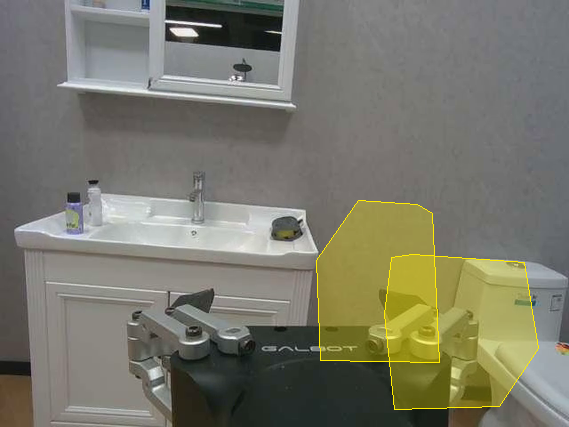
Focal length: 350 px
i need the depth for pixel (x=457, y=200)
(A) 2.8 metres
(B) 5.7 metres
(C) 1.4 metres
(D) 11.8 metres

(C) 1.4 metres

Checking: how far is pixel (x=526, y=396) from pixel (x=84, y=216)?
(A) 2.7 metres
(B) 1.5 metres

(B) 1.5 metres

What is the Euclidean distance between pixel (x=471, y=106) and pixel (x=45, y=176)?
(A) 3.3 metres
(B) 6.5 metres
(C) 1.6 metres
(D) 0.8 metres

(C) 1.6 metres

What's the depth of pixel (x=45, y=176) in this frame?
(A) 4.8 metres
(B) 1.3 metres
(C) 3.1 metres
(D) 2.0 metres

(B) 1.3 metres

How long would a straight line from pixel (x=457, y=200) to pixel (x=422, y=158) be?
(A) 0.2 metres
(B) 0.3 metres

(A) 0.2 metres

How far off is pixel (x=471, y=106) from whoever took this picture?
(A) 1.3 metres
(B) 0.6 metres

(A) 1.3 metres

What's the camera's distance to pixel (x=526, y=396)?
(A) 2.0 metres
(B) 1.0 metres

(B) 1.0 metres

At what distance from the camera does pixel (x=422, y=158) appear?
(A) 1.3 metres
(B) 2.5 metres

(A) 1.3 metres

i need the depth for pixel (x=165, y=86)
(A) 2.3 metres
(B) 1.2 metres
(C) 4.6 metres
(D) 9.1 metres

(B) 1.2 metres

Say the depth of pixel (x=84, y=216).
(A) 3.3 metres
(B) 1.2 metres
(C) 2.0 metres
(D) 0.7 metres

(B) 1.2 metres

